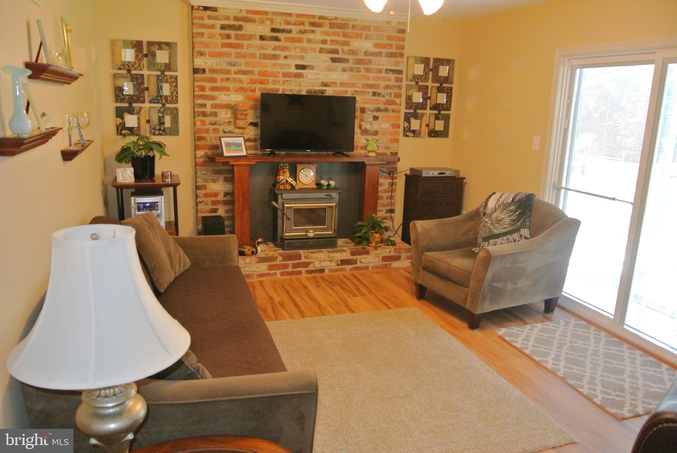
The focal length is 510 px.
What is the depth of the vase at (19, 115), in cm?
205.0
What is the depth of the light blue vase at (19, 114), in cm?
205.0
